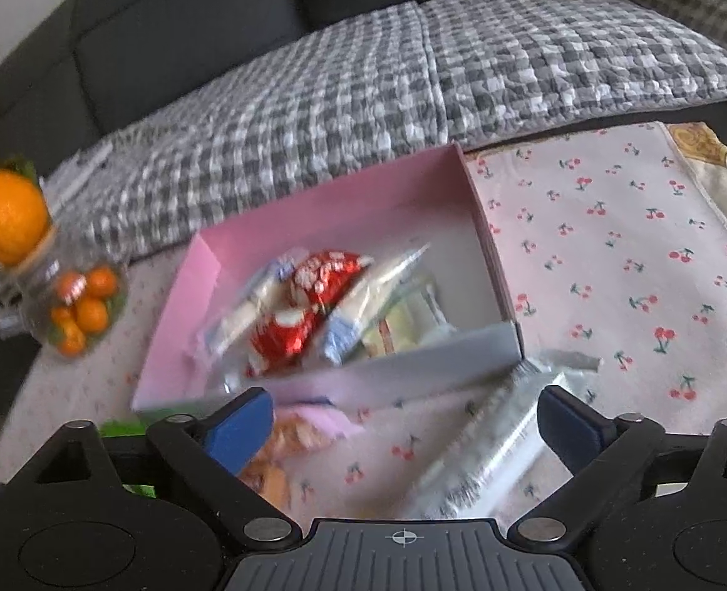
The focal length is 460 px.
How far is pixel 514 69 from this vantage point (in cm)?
37.5

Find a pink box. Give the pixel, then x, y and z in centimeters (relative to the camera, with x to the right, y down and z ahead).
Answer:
(343, 217), at (-1.8, -6.7, 39.9)

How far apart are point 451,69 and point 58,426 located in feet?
1.733

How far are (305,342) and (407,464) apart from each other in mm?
101

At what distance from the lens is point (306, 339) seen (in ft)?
0.949

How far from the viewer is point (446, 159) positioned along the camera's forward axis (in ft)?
1.171

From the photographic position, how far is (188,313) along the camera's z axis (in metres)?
0.369

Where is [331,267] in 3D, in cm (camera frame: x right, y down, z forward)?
(-2.2, -2.0, 32.3)

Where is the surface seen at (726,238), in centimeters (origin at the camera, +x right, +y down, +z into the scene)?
(24.0, -3.7, 24.0)

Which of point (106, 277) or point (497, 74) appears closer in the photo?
point (497, 74)

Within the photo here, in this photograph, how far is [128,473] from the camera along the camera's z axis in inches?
2.99

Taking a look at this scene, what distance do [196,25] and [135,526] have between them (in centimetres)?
99.3

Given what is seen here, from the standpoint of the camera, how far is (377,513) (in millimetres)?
219

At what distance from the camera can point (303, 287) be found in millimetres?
317

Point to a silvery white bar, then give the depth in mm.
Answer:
(493, 455), 190 mm

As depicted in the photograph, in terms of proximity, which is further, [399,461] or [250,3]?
[250,3]

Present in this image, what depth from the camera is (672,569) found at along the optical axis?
42mm

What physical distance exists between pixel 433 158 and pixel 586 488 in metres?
0.328

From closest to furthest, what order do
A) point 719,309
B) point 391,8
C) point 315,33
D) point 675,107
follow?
1. point 719,309
2. point 675,107
3. point 391,8
4. point 315,33
